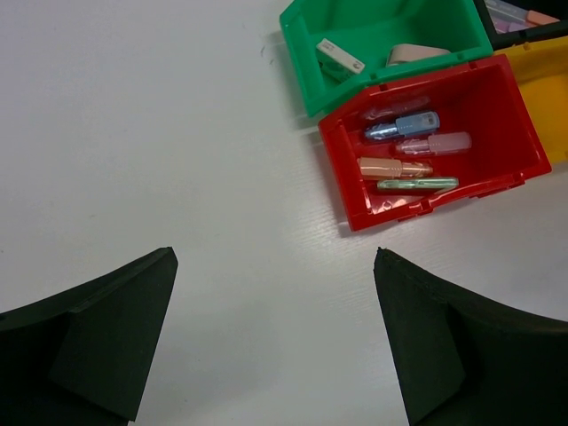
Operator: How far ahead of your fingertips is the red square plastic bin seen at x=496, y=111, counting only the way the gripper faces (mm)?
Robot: around 211 mm
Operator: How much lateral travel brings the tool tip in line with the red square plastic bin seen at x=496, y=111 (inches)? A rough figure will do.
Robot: 8 in right
